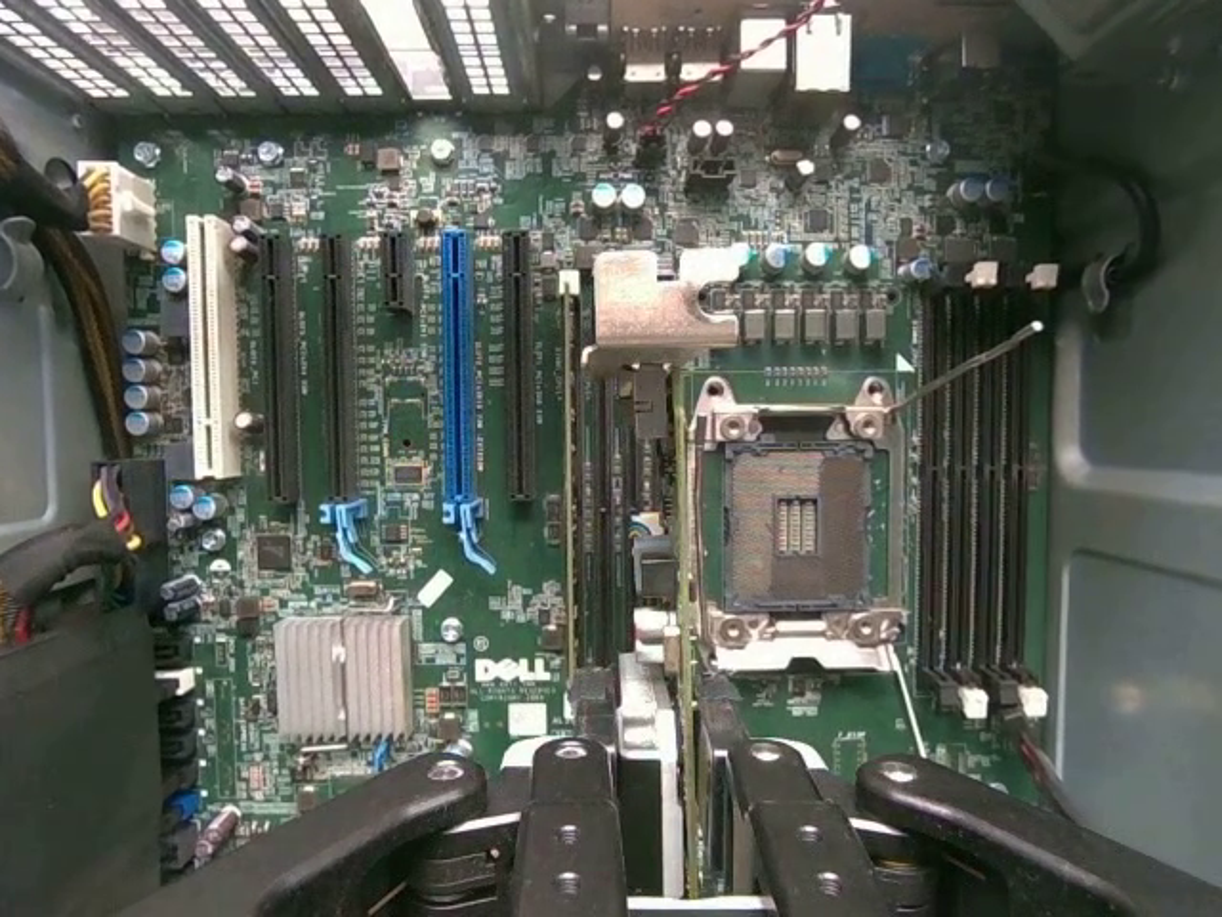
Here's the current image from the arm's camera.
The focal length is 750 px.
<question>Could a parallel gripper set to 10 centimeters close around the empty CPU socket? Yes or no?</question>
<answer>yes</answer>
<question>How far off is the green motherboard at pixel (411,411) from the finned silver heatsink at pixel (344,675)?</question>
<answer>9.4 centimeters</answer>
